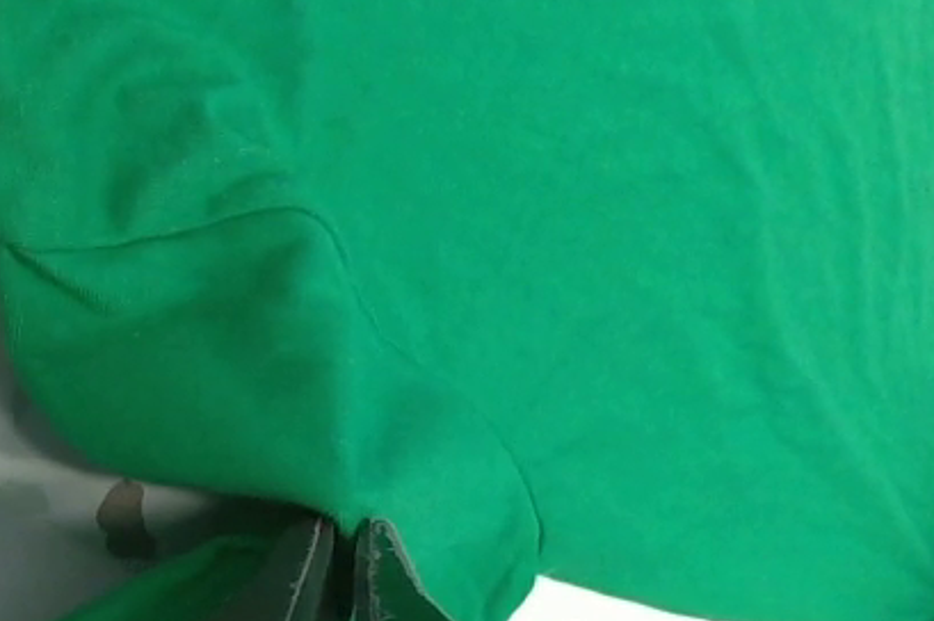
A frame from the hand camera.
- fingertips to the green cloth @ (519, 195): 138 mm
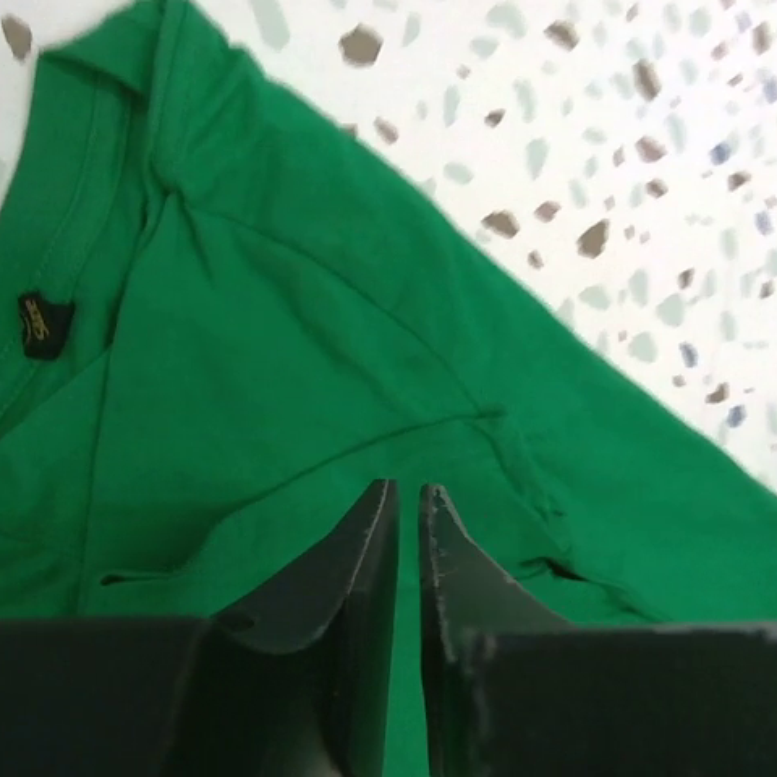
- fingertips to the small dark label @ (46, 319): 118 mm
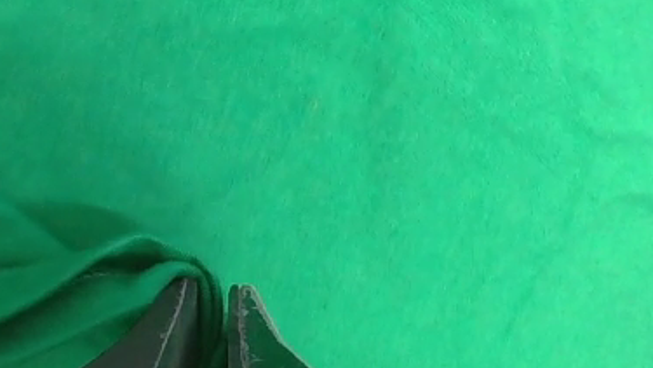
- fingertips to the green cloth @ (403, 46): 89 mm
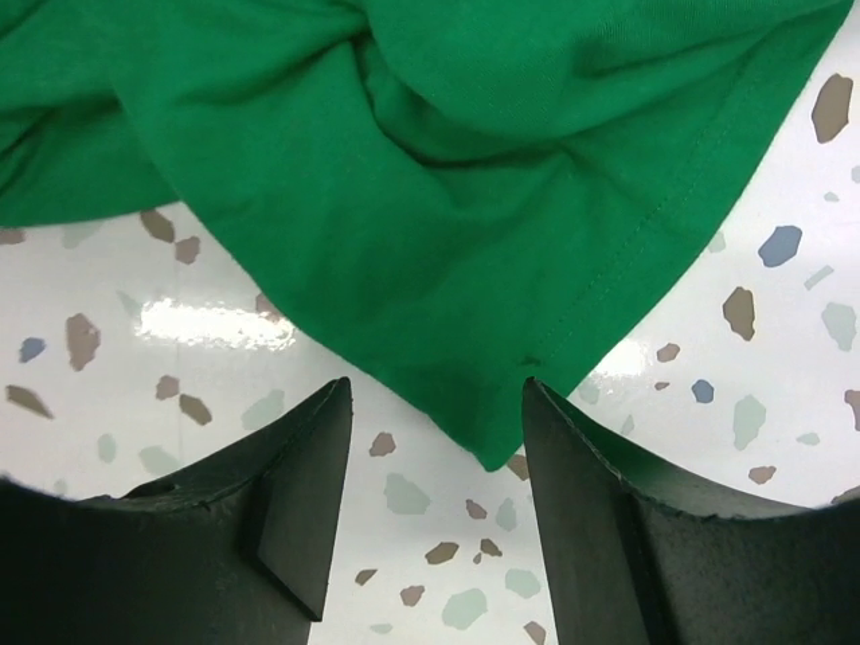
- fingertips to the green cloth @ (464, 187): 68 mm
